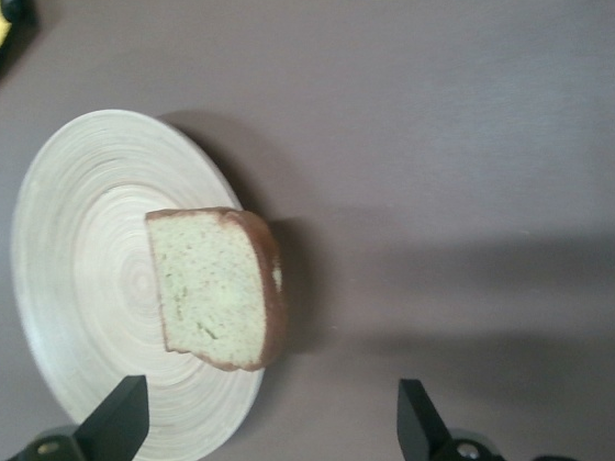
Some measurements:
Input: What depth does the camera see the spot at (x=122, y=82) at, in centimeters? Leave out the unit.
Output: 38.3
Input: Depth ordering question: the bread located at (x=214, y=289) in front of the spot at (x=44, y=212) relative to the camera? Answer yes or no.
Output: yes
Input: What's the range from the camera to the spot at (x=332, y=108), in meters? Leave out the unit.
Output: 0.292
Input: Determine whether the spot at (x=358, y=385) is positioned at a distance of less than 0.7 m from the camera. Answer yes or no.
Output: yes
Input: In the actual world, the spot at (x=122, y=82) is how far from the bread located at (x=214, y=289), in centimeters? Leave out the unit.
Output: 22.7
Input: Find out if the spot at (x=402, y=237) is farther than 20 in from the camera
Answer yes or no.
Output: no
